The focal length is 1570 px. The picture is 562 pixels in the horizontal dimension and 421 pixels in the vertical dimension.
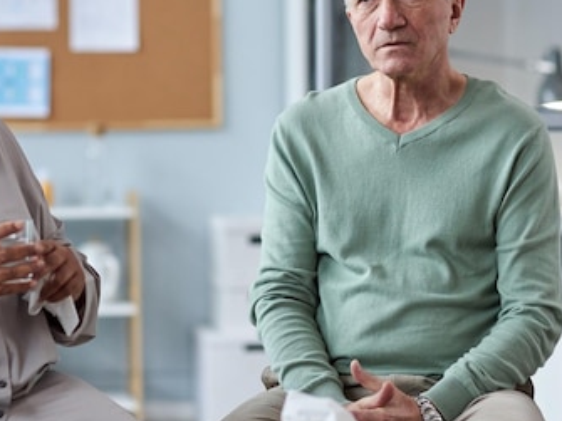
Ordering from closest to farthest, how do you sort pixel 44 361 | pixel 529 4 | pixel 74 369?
pixel 44 361, pixel 529 4, pixel 74 369

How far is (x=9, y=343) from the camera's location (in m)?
2.42

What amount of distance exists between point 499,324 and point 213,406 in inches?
117

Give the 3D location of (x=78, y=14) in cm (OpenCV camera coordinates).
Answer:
(-74, -72, 573)

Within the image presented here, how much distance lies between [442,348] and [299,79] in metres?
3.08

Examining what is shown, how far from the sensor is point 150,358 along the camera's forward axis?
19.3 ft

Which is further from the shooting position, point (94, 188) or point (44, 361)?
point (94, 188)

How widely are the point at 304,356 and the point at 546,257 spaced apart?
421mm

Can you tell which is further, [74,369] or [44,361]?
[74,369]

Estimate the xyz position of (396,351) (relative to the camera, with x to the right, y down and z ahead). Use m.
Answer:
(0.19, 0.23, 2.53)

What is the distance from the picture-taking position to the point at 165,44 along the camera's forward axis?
5.78 m

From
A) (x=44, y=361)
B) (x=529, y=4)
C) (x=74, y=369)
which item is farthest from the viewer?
(x=74, y=369)

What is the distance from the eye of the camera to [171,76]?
5791 mm

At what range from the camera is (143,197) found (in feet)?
19.1

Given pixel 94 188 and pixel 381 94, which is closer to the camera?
pixel 381 94

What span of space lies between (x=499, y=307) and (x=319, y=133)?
16.5 inches

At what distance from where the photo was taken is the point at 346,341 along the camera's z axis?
255 cm

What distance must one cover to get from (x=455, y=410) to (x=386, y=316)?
20cm

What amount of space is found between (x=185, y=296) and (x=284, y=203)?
3.28 meters

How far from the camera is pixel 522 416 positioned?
93.2 inches

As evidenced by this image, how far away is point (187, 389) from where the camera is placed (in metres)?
5.88

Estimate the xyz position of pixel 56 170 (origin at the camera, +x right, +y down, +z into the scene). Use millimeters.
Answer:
(-826, -148, 5783)

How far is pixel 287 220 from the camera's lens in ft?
8.61
